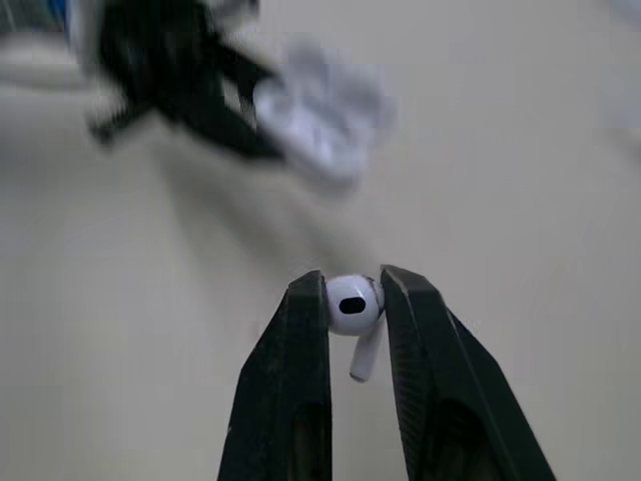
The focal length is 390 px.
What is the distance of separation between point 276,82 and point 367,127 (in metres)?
0.05

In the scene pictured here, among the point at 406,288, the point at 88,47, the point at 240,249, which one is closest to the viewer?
the point at 406,288

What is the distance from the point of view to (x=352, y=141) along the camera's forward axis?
0.17 metres

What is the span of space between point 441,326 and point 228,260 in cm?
20.9

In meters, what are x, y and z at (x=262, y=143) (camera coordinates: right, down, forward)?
(-0.027, -0.045, 0.179)

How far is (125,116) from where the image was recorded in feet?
0.66

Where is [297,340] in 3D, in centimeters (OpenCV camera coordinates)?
(-0.4, 1.7, 6.9)

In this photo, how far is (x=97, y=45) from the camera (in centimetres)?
18.4

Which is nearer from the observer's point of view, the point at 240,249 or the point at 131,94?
the point at 131,94

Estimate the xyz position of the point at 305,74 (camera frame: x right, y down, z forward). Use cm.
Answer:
(-0.8, -7.7, 18.1)

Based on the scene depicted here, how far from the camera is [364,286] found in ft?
0.31

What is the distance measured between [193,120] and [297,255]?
116 millimetres

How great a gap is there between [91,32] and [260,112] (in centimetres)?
9.0

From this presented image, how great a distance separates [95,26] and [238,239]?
0.14m

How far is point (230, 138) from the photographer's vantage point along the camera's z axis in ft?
0.59

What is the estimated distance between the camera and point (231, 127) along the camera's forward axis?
0.18 meters

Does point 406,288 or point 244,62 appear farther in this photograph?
point 244,62

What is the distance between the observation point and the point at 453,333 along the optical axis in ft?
0.22

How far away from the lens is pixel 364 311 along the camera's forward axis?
9.4 centimetres

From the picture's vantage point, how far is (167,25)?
0.581 ft

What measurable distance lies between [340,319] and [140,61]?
162 mm

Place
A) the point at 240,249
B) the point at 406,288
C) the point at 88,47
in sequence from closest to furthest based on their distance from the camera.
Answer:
the point at 406,288 < the point at 88,47 < the point at 240,249

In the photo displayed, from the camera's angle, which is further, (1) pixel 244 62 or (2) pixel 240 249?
(2) pixel 240 249
